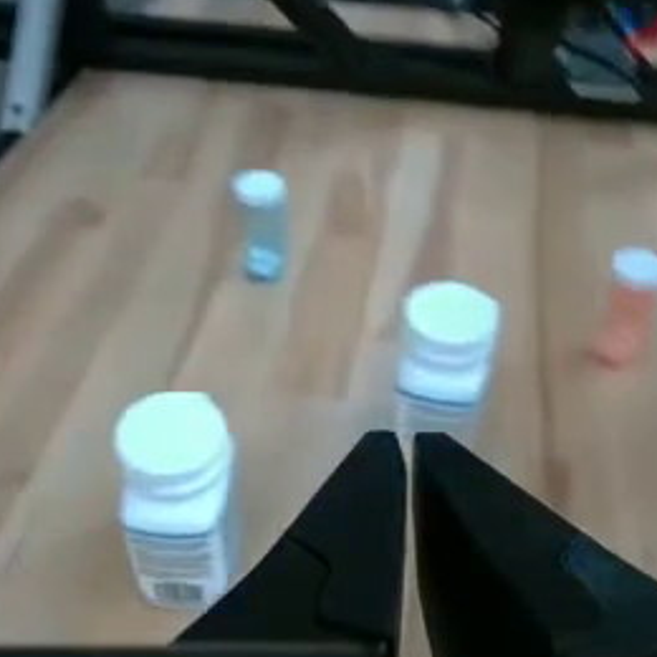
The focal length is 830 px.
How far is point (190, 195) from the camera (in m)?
0.557
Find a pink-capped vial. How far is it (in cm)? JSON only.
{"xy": [643, 274], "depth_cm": 40.6}
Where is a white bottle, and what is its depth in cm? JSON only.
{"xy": [173, 438], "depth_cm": 28.9}
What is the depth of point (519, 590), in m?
0.065
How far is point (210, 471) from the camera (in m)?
0.289
